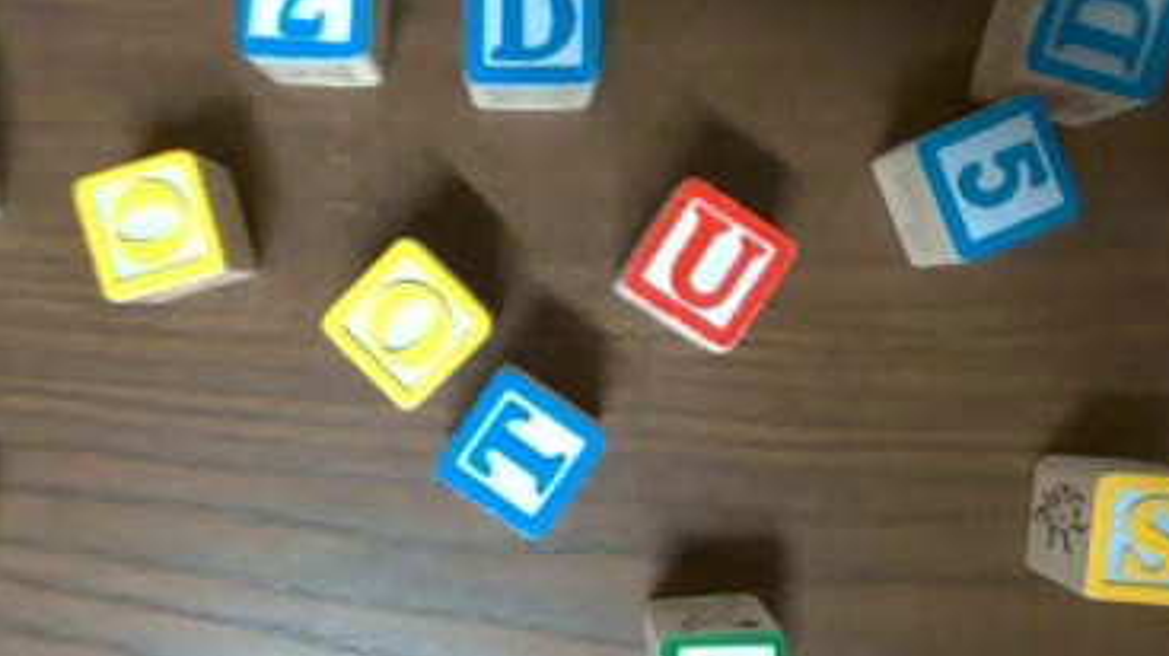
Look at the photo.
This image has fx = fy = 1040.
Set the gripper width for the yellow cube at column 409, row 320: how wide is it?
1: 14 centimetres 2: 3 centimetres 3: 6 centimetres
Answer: 2
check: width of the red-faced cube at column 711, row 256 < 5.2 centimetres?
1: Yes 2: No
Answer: 1
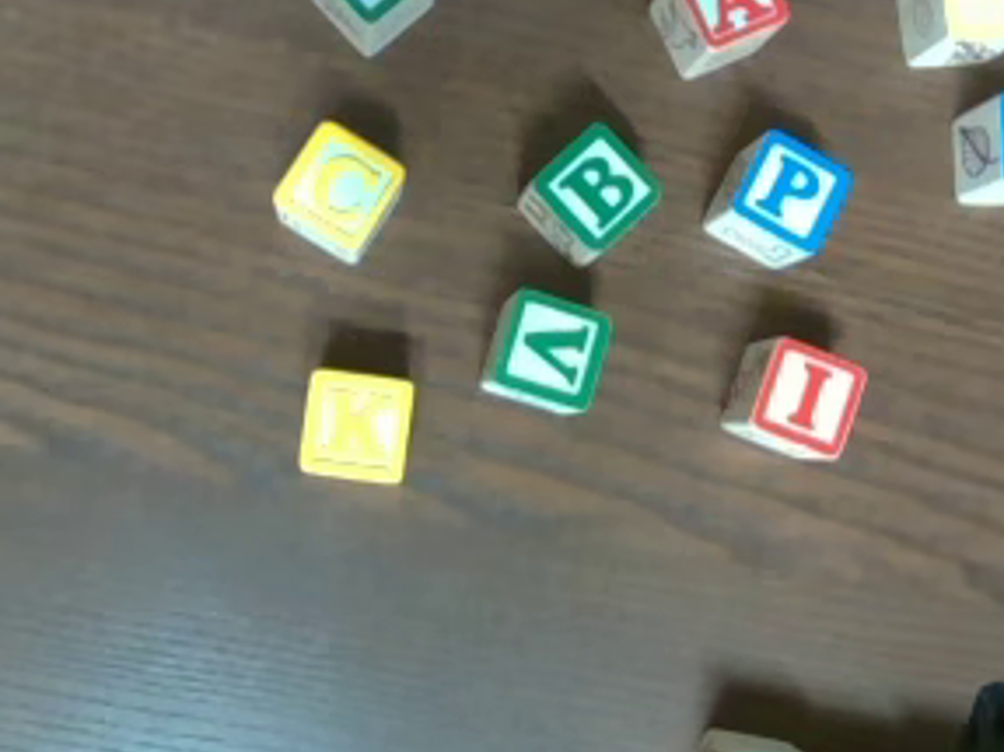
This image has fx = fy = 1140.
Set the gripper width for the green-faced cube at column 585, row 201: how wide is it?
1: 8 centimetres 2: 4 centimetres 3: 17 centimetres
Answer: 2
